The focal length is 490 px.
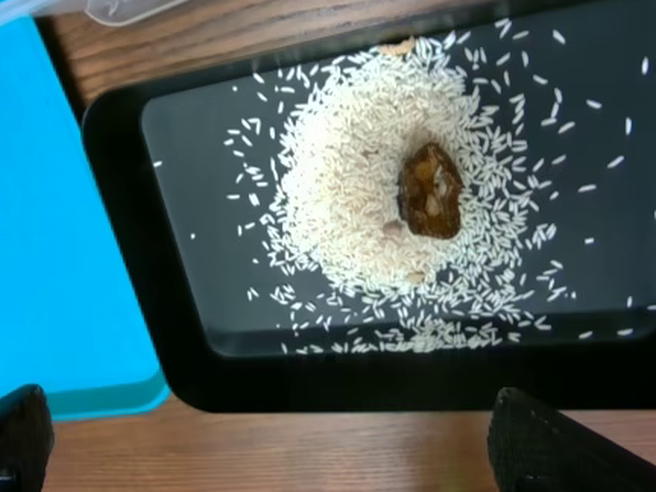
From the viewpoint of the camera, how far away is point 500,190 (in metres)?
0.25

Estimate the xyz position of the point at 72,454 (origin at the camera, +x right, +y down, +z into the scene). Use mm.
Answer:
(-207, 170, 379)

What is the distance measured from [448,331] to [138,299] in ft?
0.56

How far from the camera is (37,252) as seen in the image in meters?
0.30

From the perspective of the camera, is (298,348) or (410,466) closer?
(298,348)

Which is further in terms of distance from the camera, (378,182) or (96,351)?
(96,351)

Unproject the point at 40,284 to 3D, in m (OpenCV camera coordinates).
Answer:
(-0.194, 0.026, 0.312)

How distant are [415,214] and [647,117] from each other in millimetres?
107

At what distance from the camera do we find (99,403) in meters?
0.34

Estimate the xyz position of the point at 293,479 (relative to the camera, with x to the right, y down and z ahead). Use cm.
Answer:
(-2.5, 16.5, 35.2)

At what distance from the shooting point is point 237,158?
25.7 centimetres

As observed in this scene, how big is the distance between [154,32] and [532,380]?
0.27m

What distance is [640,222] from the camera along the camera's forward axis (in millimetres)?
247

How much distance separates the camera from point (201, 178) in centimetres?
26.4

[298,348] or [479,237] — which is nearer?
[479,237]

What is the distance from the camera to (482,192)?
0.817 feet

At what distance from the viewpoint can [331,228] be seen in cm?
26.5

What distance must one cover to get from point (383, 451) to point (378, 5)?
0.26 m

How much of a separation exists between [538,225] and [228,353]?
0.19 meters

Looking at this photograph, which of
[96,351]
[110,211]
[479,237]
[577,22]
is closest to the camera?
[577,22]

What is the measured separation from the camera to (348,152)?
245 mm

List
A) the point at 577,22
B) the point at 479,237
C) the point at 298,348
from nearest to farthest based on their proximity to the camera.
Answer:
the point at 577,22 < the point at 479,237 < the point at 298,348

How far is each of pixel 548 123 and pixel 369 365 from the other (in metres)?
0.16
